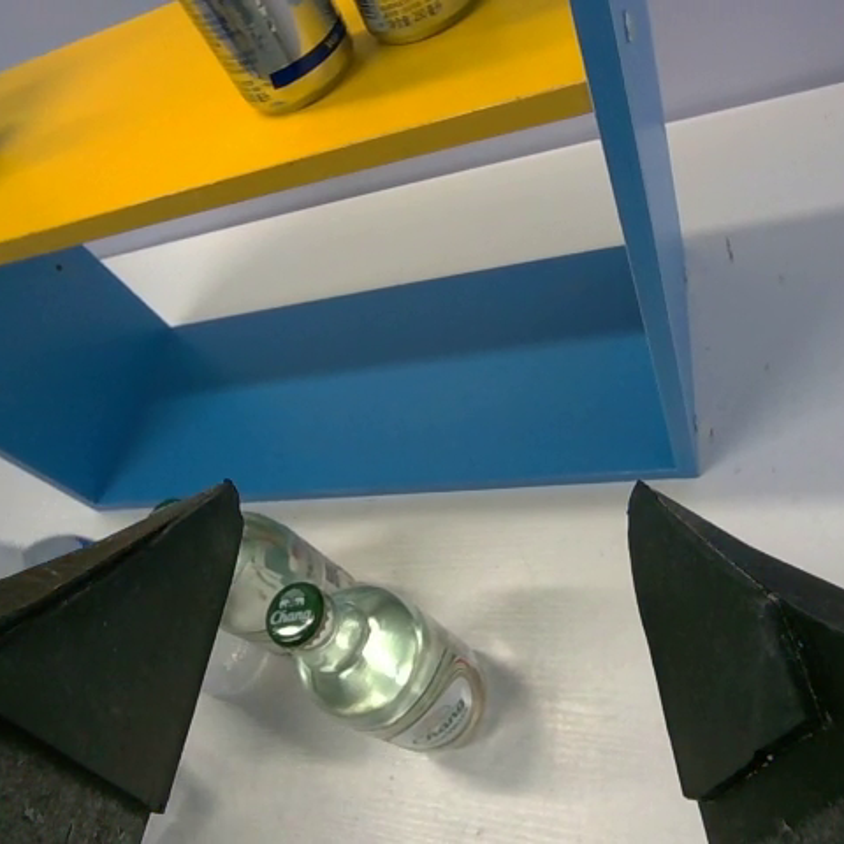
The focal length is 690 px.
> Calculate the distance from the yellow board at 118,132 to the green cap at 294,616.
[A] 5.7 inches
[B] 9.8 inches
[B] 9.8 inches
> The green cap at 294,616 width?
1.0 inches
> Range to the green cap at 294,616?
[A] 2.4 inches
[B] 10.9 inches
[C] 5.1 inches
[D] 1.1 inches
[B] 10.9 inches
